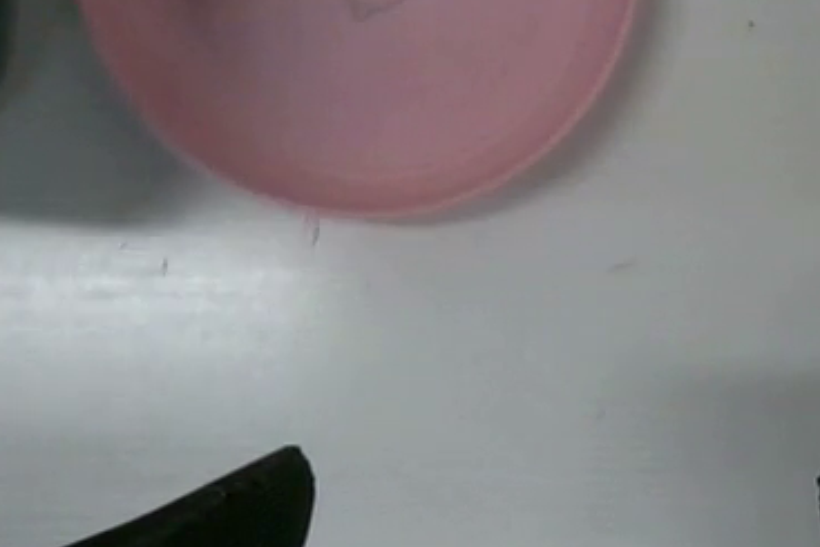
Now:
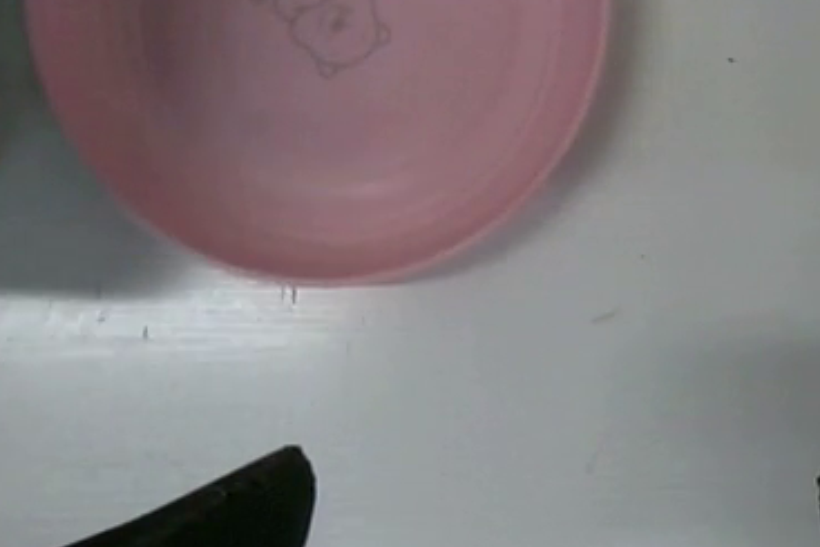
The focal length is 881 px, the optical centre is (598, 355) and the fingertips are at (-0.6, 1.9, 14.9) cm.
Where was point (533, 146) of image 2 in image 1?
[558, 98]
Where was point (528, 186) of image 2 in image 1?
[552, 136]
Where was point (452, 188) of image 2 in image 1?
[476, 134]
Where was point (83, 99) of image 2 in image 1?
[118, 24]
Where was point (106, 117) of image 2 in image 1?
[139, 43]
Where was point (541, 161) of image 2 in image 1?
[566, 113]
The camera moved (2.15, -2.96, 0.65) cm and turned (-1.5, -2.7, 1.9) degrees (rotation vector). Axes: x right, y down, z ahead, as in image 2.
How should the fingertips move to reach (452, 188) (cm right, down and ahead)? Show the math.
In image 1: (476, 134)
Lens distortion: small
Without the rotation = (476, 134) rotated by (1.5, 2.7, -1.9) degrees = (510, 114)
Shift in y = 114 - 188 = -74 px
Pixels from centre = 114 - 355 = -241 px
Depth = (focal length * move down - pixels from centre * move ahead) / shift = (881 * (-2.96) - (-241) * 0.65) / (-74) = (-2607.76 - (-156.65)) / (-74) = -2451.11 / (-74) = 33.1 cm
Right of the camera = (x - centre x) * depth / focal length = (452 - 598) * 33.1 / 881 = -5.5 cm
Down from the camera = (y - centre y) * depth / focal length = (188 - 355) * 33.1 / 881 = -6.3 cm
Offset = (right, down, depth) - fingertips = (-5.5, -6.3, 33.1) - (-0.6, 1.9, 14.9) = (-4.9, -8.2, 18.2) cm
Between the fingers? no
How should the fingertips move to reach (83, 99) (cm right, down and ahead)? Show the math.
In image 1: (118, 24)
Lens distortion: small
Without the rotation = (118, 24) rotated by (1.5, 2.7, -1.9) degrees = (155, 21)
Shift in y = 21 - 99 = -78 px
Pixels from centre = 21 - 355 = -334 px
Depth = (focal length * move down - pixels from centre * move ahead) / shift = (881 * (-2.96) - (-334) * 0.65) / (-78) = (-2607.76 - (-217.1)) / (-78) = -2390.66 / (-78) = 30.6 cm
Right of the camera: about -18.1 cm
Down from the camera: about -9.0 cm
Offset = (right, down, depth) - fingertips = (-18.1, -9.0, 30.6) - (-0.6, 1.9, 14.9) = (-17.5, -10.9, 15.7) cm
Between the fingers? no
